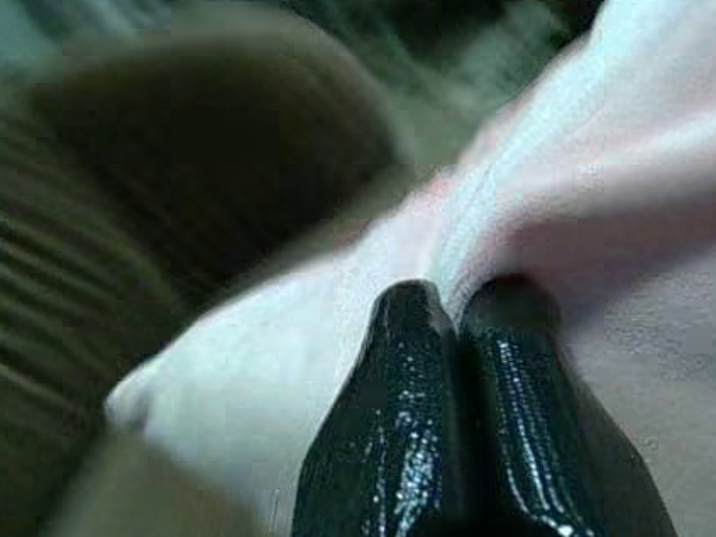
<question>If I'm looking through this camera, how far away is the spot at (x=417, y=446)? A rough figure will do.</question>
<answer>Approximately 6 cm.</answer>
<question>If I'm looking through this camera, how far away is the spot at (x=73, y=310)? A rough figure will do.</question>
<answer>Approximately 69 cm.</answer>
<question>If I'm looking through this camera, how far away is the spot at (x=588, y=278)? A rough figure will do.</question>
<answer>Approximately 9 cm.</answer>
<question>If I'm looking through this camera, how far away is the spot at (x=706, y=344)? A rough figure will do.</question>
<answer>Approximately 9 cm.</answer>
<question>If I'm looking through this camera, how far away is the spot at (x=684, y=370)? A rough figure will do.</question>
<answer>Approximately 9 cm.</answer>
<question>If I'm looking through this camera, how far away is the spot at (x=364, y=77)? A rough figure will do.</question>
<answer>Approximately 76 cm.</answer>
